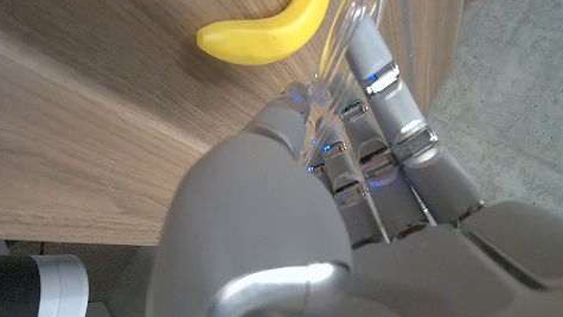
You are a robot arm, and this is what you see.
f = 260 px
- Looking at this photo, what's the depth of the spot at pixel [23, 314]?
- It's 39.3 centimeters away.
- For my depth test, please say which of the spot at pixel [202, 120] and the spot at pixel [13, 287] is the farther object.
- The spot at pixel [13, 287] is farther.
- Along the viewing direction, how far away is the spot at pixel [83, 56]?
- It's roughly 18.7 centimeters from the lens.
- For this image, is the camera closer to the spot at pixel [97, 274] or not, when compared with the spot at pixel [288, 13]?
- nope
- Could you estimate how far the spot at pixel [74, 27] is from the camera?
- Approximately 17.8 centimeters.
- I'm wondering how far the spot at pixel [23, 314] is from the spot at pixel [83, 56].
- Straight line: 40.5 centimeters.
